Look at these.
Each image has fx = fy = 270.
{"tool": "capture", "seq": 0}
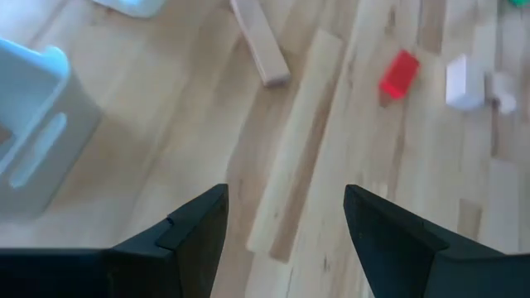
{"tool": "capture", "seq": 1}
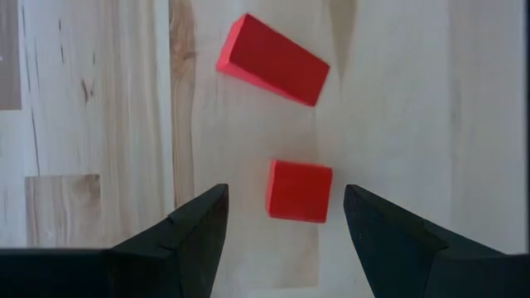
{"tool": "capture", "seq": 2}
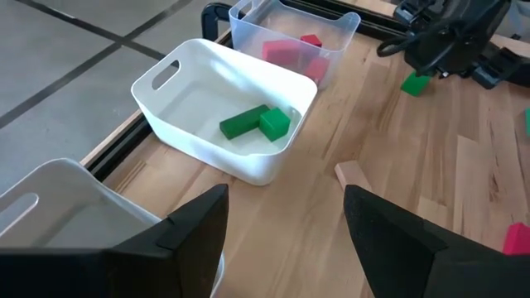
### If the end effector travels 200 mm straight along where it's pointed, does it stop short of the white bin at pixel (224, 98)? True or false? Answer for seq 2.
True.

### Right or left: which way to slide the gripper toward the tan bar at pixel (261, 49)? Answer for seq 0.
Left.

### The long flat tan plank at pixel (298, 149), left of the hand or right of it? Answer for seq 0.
Right.

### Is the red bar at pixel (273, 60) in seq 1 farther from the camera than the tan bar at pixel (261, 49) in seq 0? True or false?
False.

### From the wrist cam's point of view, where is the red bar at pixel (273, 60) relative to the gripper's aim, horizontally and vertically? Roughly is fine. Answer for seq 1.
Left 6 mm, then up 52 mm.

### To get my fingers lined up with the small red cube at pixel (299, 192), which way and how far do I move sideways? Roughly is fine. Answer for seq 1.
Right 7 mm.

